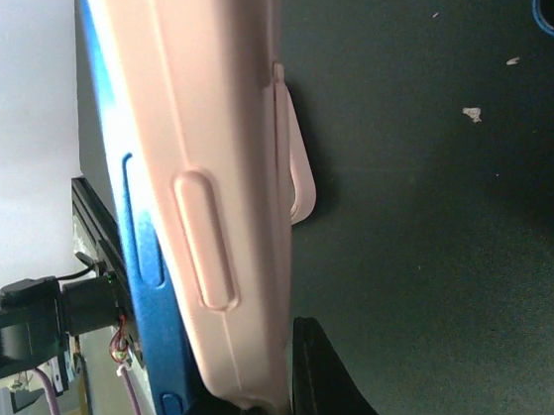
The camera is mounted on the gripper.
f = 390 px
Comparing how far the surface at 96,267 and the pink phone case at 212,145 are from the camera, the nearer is the pink phone case at 212,145.
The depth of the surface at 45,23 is 57.1 cm.
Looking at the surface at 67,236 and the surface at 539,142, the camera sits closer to the surface at 539,142.
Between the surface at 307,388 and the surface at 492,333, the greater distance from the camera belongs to the surface at 492,333.
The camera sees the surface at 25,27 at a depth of 55.9 cm.
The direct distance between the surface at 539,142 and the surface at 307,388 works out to 9.8 cm.
